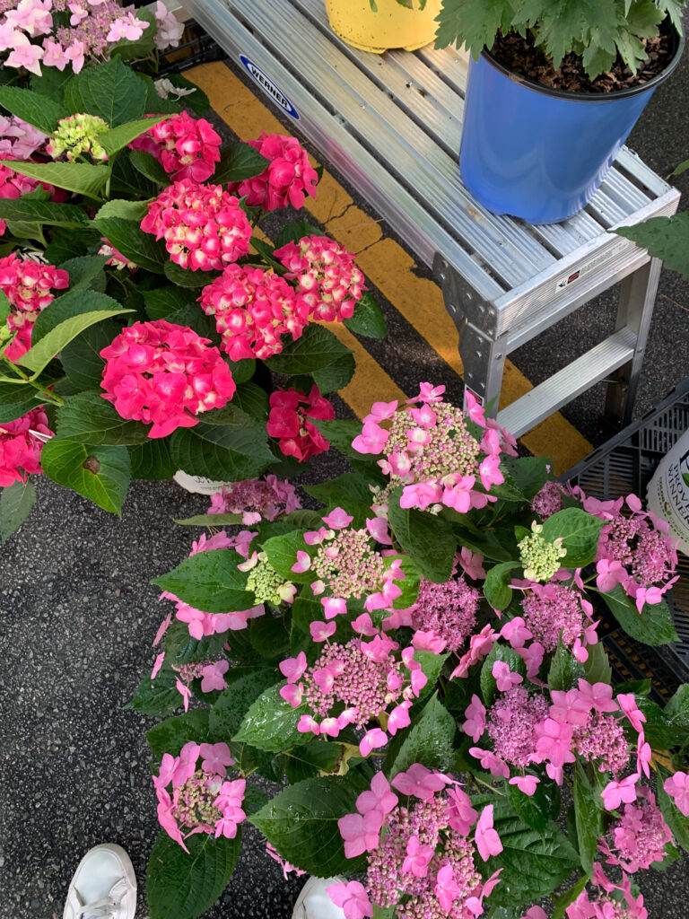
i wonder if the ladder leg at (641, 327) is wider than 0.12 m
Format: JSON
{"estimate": false}

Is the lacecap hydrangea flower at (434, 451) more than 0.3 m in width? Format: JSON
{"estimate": false}

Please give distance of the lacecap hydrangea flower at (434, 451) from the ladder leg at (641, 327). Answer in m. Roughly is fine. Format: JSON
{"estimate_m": 0.8}

